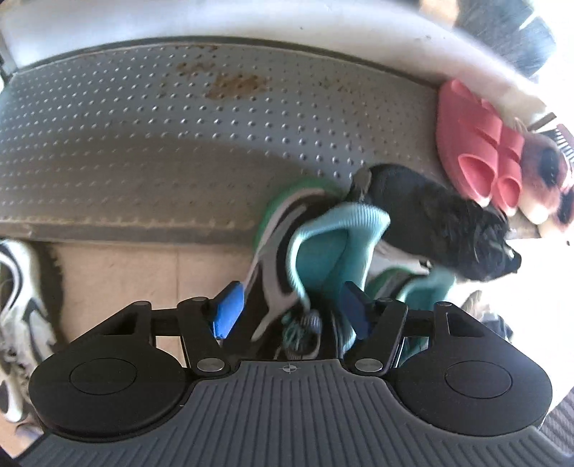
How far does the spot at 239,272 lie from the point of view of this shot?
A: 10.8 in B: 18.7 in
A
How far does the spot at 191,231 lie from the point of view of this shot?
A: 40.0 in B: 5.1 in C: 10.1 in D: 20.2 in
C
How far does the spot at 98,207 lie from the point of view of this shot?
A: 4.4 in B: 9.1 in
B
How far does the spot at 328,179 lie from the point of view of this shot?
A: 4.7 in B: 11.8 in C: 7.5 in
B
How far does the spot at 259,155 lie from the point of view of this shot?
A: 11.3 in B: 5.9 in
A
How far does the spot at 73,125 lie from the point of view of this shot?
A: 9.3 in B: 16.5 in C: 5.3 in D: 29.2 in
A
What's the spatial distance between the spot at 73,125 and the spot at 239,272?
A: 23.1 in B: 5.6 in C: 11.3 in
C
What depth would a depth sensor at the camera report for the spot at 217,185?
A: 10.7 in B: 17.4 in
A
